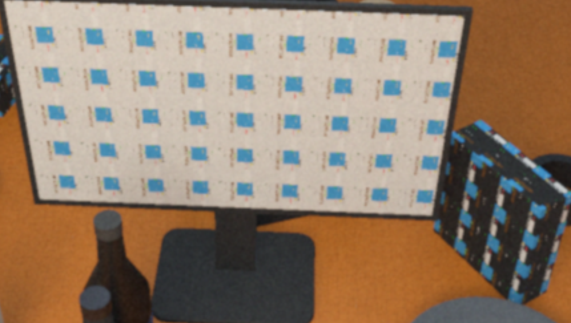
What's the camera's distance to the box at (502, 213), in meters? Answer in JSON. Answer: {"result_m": 1.31}
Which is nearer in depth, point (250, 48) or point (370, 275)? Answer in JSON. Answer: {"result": "point (250, 48)"}
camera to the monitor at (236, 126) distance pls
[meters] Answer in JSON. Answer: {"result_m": 1.20}
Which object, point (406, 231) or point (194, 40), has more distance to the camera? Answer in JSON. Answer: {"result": "point (406, 231)"}
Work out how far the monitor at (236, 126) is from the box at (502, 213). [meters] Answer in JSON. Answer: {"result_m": 0.38}
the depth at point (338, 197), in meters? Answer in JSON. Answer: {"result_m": 1.27}
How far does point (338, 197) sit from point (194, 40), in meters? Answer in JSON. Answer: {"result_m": 0.29}
